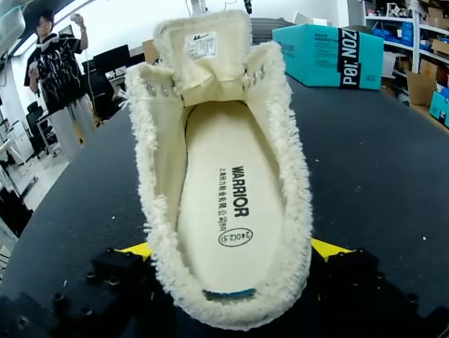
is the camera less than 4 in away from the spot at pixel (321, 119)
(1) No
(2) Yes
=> 1
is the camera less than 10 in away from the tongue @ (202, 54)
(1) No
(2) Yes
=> 2
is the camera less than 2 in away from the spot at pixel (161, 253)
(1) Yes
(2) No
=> 2
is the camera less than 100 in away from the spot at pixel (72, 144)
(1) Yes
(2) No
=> 1
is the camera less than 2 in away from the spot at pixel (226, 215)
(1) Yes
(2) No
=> 2
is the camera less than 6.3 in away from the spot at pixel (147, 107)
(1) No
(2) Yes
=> 2
